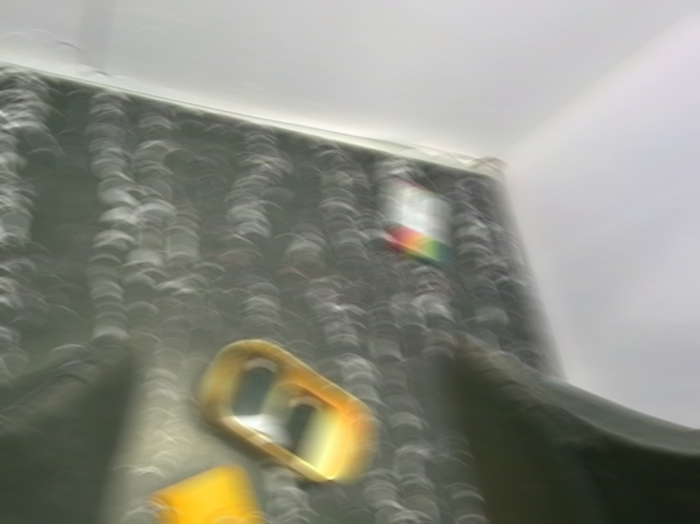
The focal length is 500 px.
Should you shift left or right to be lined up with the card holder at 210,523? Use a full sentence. The side of the gripper that the card holder at 210,523 is on is the left.
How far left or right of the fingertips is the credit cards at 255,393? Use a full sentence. The left-right offset of the credit cards at 255,393 with respect to the end effector is 4.9cm to the left.
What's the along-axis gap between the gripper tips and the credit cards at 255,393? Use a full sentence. Projected onto the approach axis, the distance from the fingertips to the credit cards at 255,393 comes to 18.4cm.
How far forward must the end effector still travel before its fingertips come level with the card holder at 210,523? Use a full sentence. Along the gripper's pointing direction, the card holder at 210,523 lies ahead of the fingertips by 5.1cm.
